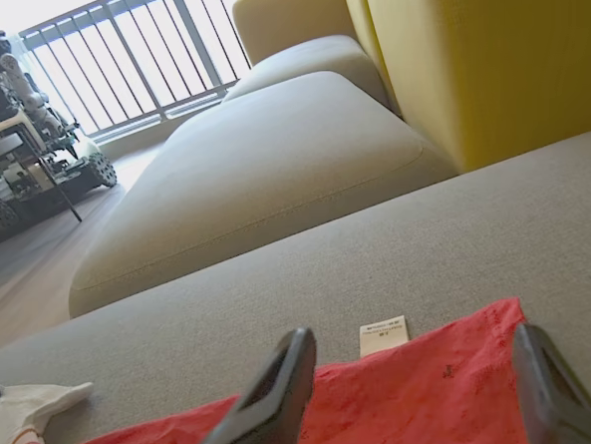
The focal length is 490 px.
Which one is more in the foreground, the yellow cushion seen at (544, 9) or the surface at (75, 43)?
the yellow cushion seen at (544, 9)
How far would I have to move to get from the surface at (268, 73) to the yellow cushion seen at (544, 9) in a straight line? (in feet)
about 5.1 ft
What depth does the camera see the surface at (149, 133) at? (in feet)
about 13.6 ft
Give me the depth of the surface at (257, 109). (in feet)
about 4.3 ft
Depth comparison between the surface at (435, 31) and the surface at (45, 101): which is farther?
the surface at (45, 101)
